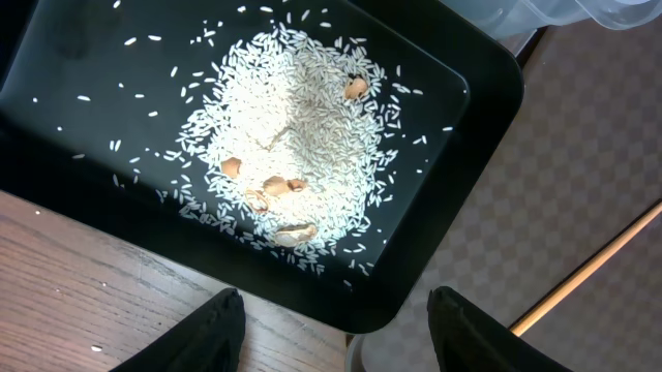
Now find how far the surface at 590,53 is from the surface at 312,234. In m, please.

~0.23 m

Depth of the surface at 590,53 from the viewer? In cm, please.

~23 cm

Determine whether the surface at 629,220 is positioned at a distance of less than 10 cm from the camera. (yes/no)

no

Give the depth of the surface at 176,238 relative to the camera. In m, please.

~0.20 m

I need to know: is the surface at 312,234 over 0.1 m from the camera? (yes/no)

yes

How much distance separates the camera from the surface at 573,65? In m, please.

~0.23 m

